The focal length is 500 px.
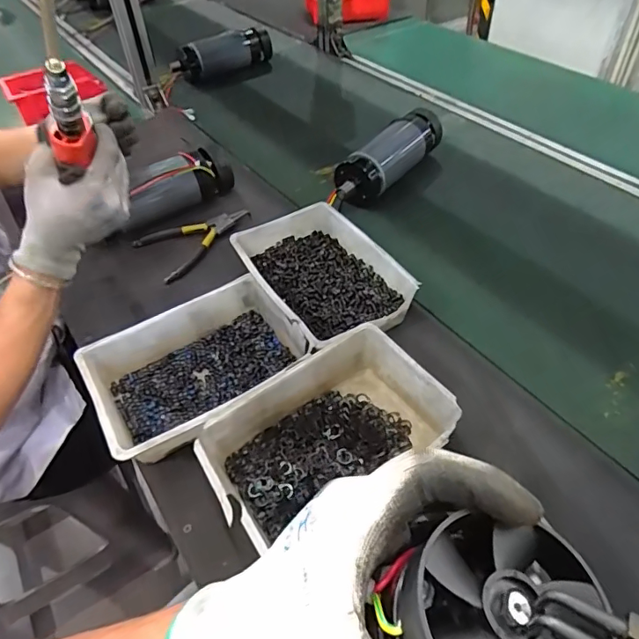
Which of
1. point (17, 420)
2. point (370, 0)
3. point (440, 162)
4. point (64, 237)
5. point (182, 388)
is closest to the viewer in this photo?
point (64, 237)

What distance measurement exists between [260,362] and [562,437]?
0.31 metres

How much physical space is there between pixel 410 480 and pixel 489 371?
35.9 cm

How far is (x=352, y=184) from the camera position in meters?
0.72

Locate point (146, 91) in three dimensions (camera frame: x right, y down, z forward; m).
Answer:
(-0.355, -0.467, 1.016)

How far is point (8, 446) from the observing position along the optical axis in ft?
2.07

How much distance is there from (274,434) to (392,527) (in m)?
0.29

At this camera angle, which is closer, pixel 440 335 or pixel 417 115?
pixel 440 335

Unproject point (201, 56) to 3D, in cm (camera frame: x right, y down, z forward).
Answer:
(-26.0, -57.7, 108.8)

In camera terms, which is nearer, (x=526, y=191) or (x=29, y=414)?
(x=29, y=414)

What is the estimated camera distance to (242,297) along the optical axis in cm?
56.9

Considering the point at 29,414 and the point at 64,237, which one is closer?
the point at 64,237

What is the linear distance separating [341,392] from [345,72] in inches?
33.98

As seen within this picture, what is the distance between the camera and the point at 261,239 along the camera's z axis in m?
0.63

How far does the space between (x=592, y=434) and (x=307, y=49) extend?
1.17 meters

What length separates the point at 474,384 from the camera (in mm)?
524

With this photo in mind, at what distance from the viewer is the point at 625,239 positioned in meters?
0.67

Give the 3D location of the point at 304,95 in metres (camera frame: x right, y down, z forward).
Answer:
(-0.032, -0.491, 1.085)

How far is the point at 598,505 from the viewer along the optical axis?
1.456ft

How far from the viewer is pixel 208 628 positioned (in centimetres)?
23.3

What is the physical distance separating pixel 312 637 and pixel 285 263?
1.536 ft

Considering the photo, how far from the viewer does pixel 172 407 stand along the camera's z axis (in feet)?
1.64

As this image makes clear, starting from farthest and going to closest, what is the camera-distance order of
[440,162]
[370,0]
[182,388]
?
1. [370,0]
2. [440,162]
3. [182,388]
